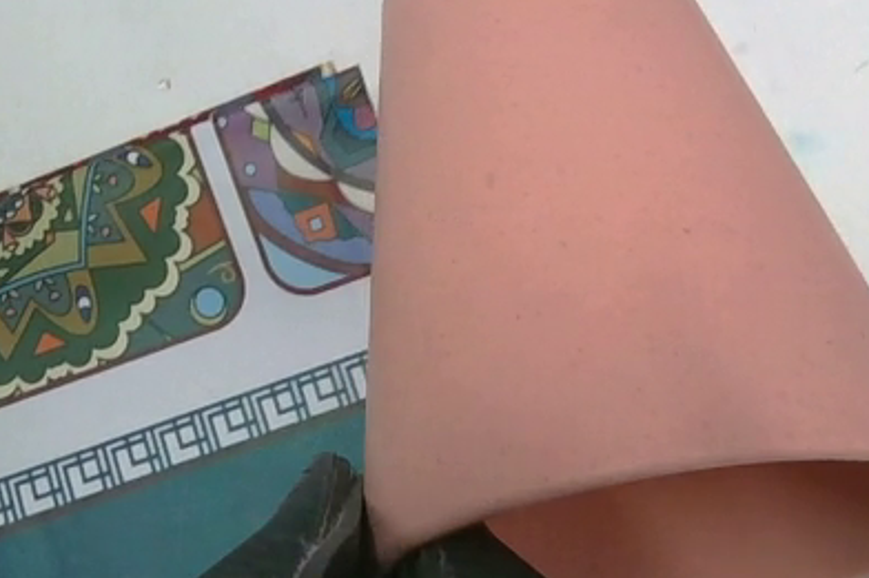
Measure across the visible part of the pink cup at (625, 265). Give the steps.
True size ≈ 7.4 cm
Endpoints: (369, 421), (794, 164)
Size in pixels = √((794 − 369)² + (421 − 164)²) = 497 px
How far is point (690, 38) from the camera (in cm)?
14.4
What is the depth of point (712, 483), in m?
0.157
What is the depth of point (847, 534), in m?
0.140
